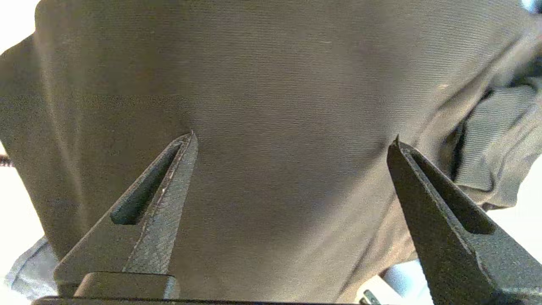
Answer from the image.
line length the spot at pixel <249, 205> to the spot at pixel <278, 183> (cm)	2
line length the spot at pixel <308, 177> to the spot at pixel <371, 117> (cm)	4
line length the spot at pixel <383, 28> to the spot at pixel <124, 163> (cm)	14
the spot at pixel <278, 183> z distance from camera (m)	0.14
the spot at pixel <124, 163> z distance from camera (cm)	14
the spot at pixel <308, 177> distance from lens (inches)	6
